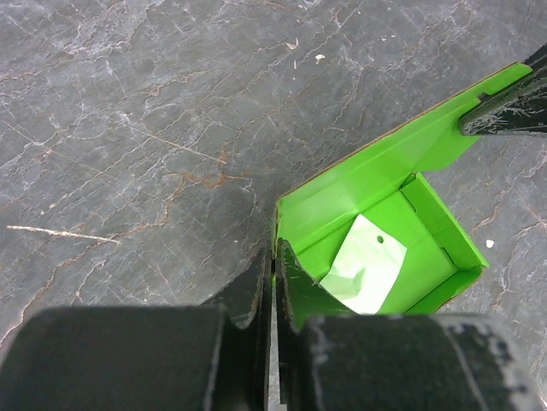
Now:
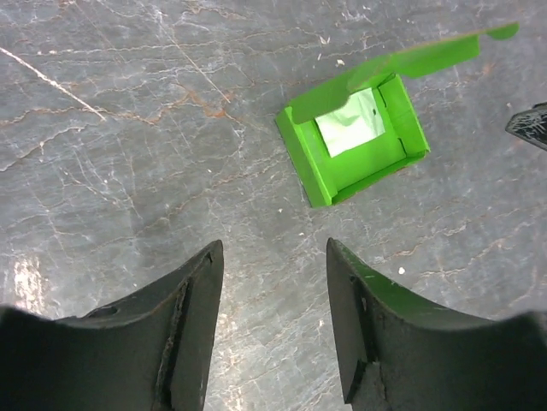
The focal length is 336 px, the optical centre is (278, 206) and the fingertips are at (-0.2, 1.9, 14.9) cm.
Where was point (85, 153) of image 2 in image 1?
[117, 283]
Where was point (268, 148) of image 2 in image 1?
[284, 187]
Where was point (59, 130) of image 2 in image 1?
[86, 273]
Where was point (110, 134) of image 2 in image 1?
[130, 253]
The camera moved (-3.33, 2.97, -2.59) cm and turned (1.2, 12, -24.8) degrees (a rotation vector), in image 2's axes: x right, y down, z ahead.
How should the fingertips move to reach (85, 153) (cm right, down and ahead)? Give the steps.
Same point in image 1: (117, 283)
Lens distortion: small
With the camera's turn undone = (117, 283) rotated by (-1.2, -12, 24.8) degrees = (-3, 200)
Parallax in x = -3 - 85 = -88 px
Pixels from centre = -3 - 278 = -281 px
Depth = (focal length · move right - pixels from centre · move ahead) / parallax = (336 · (-3.33) - (-281) · (-2.59)) / (-88) = (-1118.88 - 727.79) / (-88) = -1846.67 / (-88) = 21.0 cm
Right of the camera = (x - centre x) · depth / focal length = (85 - 278) · 21.0 / 336 = -12.1 cm
Down from the camera = (y - centre y) · depth / focal length = (153 - 206) · 21.0 / 336 = -3.3 cm
Offset = (right, down, depth) - fingertips = (-12.1, -3.3, 21.0) - (-0.2, 1.9, 14.9) = (-11.9, -5.2, 6.1) cm
Between the fingers? no
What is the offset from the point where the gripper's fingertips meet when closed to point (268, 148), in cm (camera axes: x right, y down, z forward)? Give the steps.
Same point in image 1: (284, 187)
Lens distortion: small
With the camera's turn undone = (284, 187) rotated by (-1.2, -12, 24.8) degrees = (221, 183)
Parallax in x = 221 - 268 = -47 px
Pixels from centre = 221 - 278 = -57 px
Depth = (focal length · move right - pixels from centre · move ahead) / parallax = (336 · (-3.33) - (-57) · (-2.59)) / (-47) = (-1118.88 - 147.63) / (-47) = -1266.51 / (-47) = 26.9 cm
Right of the camera = (x - centre x) · depth / focal length = (268 - 278) · 26.9 / 336 = -0.8 cm
Down from the camera = (y - centre y) · depth / focal length = (148 - 206) · 26.9 / 336 = -4.6 cm
Offset = (right, down, depth) - fingertips = (-0.8, -4.6, 26.9) - (-0.2, 1.9, 14.9) = (-0.6, -6.5, 12.0) cm
Between the fingers? no
